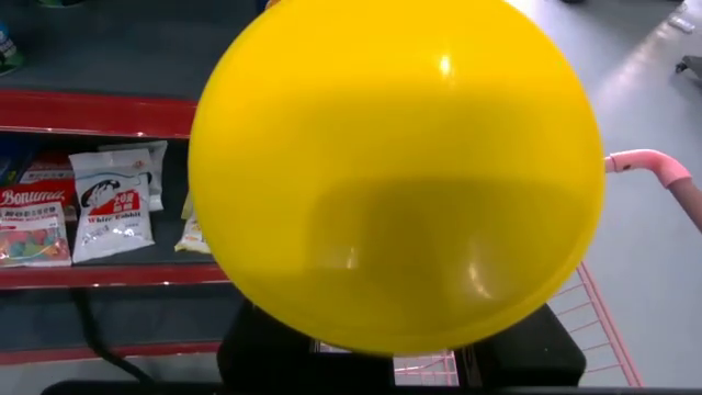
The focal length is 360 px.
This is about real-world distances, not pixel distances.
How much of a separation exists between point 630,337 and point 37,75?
6.003 feet

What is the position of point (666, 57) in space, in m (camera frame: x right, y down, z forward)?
(2.177, -0.977, 2.512)

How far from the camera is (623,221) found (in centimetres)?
164.0

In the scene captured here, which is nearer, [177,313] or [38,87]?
[38,87]

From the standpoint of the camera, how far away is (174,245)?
2.366 feet

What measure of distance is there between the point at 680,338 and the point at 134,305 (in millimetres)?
1944

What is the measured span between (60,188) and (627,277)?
76.13 inches

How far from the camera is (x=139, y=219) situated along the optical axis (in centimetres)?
70.7

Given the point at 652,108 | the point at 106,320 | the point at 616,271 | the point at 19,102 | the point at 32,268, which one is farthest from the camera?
the point at 652,108

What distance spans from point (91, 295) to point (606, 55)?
122.14 inches

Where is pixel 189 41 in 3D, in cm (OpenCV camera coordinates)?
(-19.7, -19.1, 43.6)

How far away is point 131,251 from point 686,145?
2.808 metres

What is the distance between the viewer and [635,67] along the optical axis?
242.2 cm

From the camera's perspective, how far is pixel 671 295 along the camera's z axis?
4.934ft

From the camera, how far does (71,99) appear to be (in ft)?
1.182

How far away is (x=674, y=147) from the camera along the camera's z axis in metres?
2.095

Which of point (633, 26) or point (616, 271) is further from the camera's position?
point (633, 26)

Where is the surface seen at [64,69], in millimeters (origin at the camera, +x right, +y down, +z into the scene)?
(-299, -134, 373)

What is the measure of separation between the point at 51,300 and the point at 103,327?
0.569 ft

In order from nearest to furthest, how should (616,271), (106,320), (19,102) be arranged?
(19,102), (106,320), (616,271)

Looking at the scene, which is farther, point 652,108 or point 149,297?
point 652,108

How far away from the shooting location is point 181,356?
40.54 inches

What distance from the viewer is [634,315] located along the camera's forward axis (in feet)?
4.687
